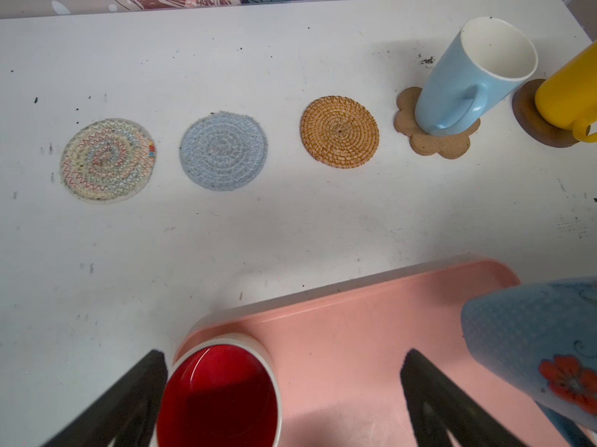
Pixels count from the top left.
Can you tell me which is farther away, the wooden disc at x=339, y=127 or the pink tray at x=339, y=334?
wooden disc
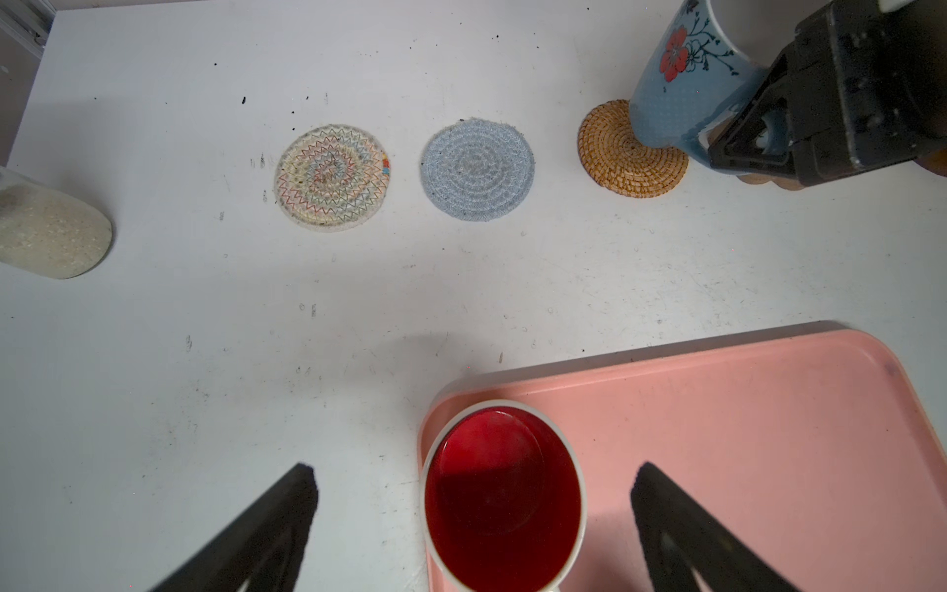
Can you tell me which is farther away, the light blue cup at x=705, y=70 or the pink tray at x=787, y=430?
pink tray
